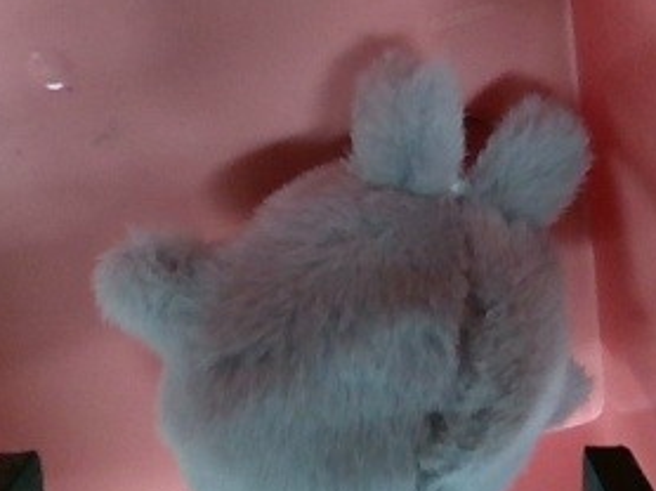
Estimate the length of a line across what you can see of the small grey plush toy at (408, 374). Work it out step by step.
Physical size ~ 8.2 cm
Opposite edges: (189, 483), (562, 299)
Size in the image = sqrt((562 - 189)**2 + (483 - 299)**2) = 416 px
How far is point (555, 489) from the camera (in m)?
0.258
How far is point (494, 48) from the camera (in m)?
0.197
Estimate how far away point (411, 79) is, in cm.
17.9
